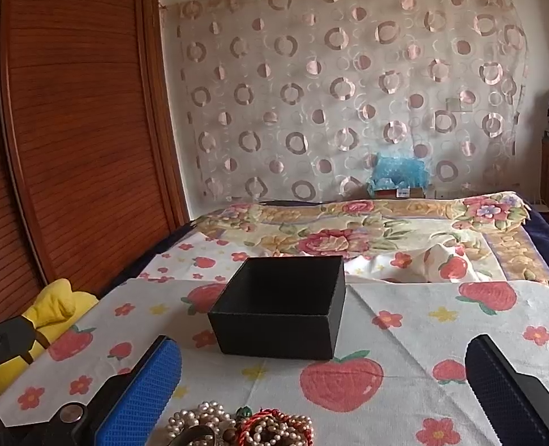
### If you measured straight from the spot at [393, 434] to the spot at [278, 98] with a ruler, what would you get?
Approx. 213.1 centimetres.

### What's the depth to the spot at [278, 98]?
Approx. 212.9 centimetres.

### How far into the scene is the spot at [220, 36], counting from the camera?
Approx. 207.6 centimetres.

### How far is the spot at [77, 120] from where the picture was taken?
Approx. 99.4 centimetres.

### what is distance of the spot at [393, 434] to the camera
Approx. 22.8 centimetres.

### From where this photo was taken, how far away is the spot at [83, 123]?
Approx. 102.0 centimetres.

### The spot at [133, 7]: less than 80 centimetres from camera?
No.

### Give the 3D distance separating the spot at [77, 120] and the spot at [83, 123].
Approx. 2.8 centimetres.

